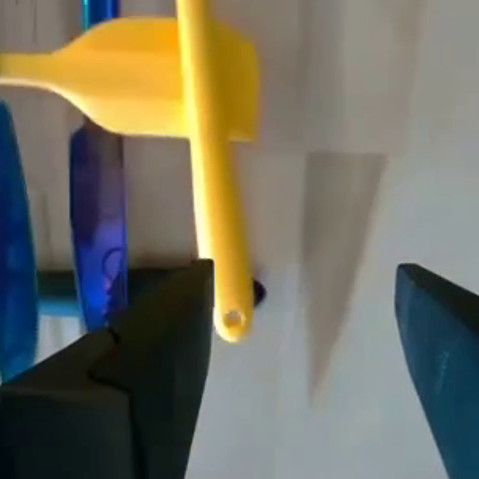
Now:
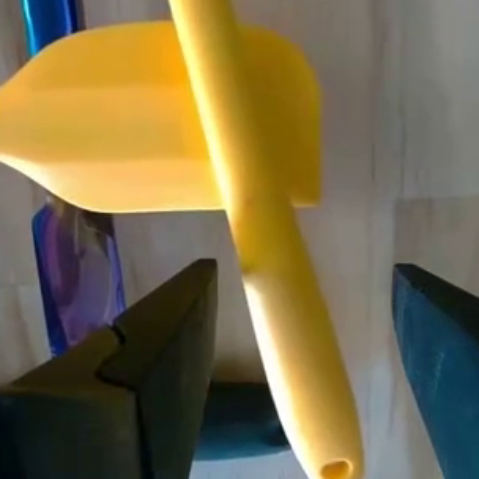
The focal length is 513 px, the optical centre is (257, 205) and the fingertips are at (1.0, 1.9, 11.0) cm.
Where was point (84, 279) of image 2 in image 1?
[101, 181]
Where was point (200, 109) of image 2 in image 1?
[188, 72]
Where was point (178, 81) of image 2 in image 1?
[174, 54]
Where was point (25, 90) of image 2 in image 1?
[82, 50]
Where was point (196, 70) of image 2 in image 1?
[188, 49]
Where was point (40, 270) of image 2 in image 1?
[72, 171]
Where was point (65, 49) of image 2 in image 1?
[110, 27]
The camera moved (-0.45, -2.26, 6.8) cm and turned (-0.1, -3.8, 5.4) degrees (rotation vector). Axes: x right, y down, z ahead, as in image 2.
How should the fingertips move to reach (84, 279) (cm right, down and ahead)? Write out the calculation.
Same point in image 1: (101, 181)
Lens distortion: small
Corrected for the turn = (101, 181) rotated by (0.1, 3.8, -5.4) degrees = (136, 193)
Disparity in y = 193 − 279 = -86 px
Pixels from centre = 193 − 205 = -12 px
Depth = (focal length × move down − pixels from centre × move ahead) ÷ disparity = (513 × (-2.26) − (-12) × 6.8) ÷ (-86) = (-1159.38 − (-81.6)) ÷ (-86) = -1077.78 ÷ (-86) = 12.5 cm
Right of the camera = (x − centre x) × depth ÷ focal length = (84 − 257) × 12.5 ÷ 513 = -4.2 cm
Down from the camera = (y − centre y) × depth ÷ focal length = (279 − 205) × 12.5 ÷ 513 = 1.8 cm
Offset = (right, down, depth) − fingertips = (-4.2, 1.8, 12.5) − (1.0, 1.9, 11.0) = (-5.2, -0.1, 1.5) cm
Between the fingers? no
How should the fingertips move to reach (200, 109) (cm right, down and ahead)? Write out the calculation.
Same point in image 1: (188, 72)
Lens distortion: small
Corrected for the turn = (188, 72) rotated by (0.1, 3.8, -5.4) degrees = (210, 77)
Disparity in y = 77 − 109 = -32 px
Pixels from centre = 77 − 205 = -128 px
Depth = (focal length × move down − pixels from centre × move ahead) ÷ disparity = (513 × (-2.26) − (-128) × 6.8) ÷ (-32) = (-1159.38 − (-870.4)) ÷ (-32) = -288.98 ÷ (-32) = 9.0 cm
Right of the camera = (x − centre x) × depth ÷ focal length = (200 − 257) × 9.0 ÷ 513 = -1.0 cm
Down from the camera = (y − centre y) × depth ÷ focal length = (109 − 205) × 9.0 ÷ 513 = -1.7 cm
Offset = (right, down, depth) − fingertips = (-1.0, -1.7, 9.0) − (1.0, 1.9, 11.0) = (-2.0, -3.6, -2.0) cm
Between the fingers? no
